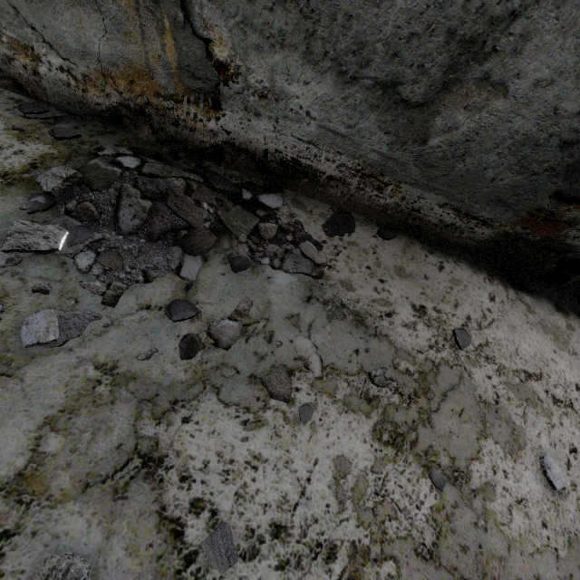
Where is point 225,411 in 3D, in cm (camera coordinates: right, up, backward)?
(-35, -66, -157)

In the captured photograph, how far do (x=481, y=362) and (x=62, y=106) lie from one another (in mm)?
4009

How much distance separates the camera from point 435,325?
7.49 feet

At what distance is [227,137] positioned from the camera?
7.88ft

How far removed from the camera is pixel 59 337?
1.56m

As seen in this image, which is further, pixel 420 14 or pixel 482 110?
pixel 482 110

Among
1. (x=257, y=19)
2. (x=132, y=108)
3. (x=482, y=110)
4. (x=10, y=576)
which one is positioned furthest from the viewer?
(x=132, y=108)

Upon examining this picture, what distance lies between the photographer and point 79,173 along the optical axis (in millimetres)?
1964

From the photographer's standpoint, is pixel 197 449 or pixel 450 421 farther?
pixel 450 421

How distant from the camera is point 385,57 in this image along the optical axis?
1.79 m

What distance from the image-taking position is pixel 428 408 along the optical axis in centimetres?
189

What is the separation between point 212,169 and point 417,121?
168 centimetres

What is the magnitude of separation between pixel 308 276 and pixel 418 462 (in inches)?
53.9

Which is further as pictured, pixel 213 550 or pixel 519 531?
pixel 519 531

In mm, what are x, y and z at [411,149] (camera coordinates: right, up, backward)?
(922, 1066, -2193)

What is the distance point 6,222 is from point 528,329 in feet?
13.2

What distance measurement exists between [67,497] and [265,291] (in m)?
1.43

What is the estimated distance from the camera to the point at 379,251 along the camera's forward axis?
8.45ft

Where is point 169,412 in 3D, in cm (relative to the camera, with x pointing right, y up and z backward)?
(-62, -64, -150)

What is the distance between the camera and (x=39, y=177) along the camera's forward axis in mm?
1965

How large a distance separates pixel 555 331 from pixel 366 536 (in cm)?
249

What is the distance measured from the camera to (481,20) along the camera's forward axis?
1586mm

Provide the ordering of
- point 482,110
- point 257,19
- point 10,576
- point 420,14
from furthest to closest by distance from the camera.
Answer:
point 482,110
point 257,19
point 420,14
point 10,576
